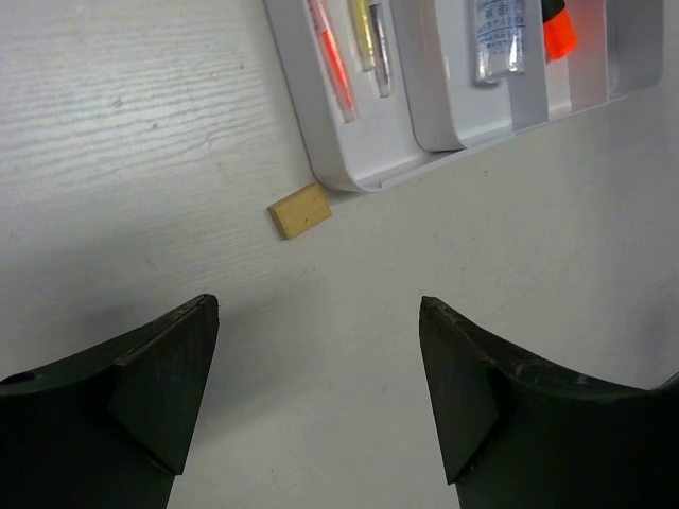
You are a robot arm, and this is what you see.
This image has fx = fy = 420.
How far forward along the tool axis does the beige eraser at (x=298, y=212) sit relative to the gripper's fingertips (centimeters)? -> 9.5
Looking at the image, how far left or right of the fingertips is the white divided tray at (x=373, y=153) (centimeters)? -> 3.2 right
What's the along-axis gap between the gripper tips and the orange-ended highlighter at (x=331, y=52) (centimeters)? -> 17.0
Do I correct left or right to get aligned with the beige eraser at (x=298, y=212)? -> left
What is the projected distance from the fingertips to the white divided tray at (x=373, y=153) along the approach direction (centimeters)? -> 14.7
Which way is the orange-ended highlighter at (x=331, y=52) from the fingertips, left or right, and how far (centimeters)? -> 0.4 right
